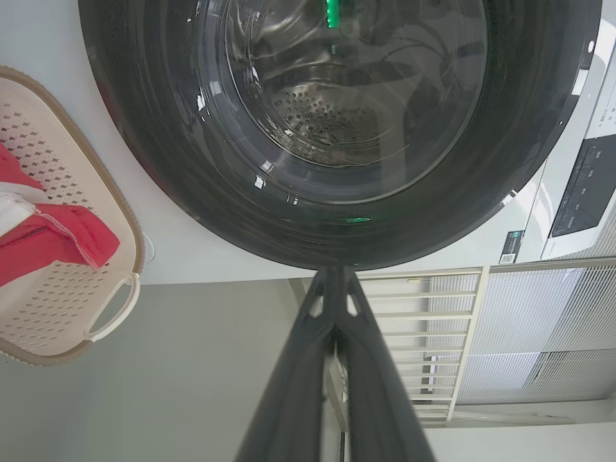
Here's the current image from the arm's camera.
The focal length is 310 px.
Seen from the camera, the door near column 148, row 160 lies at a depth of 38 cm.
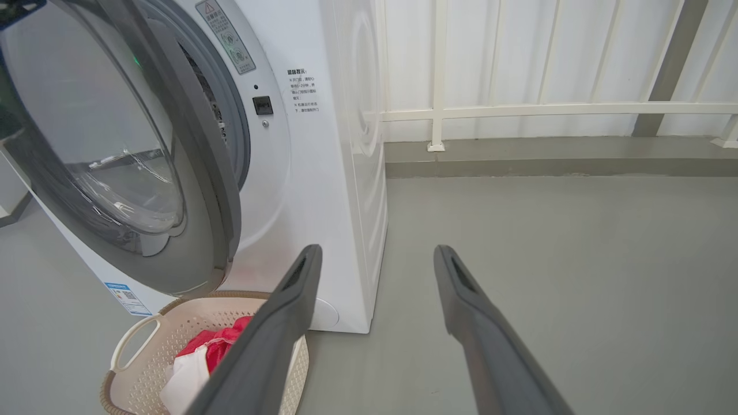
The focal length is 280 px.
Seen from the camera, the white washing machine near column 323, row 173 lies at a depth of 37 cm.
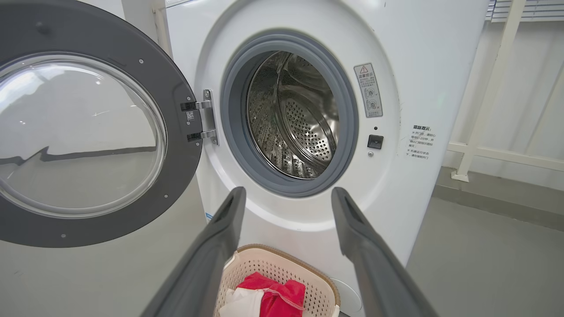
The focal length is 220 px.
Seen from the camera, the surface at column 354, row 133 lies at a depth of 36 cm.
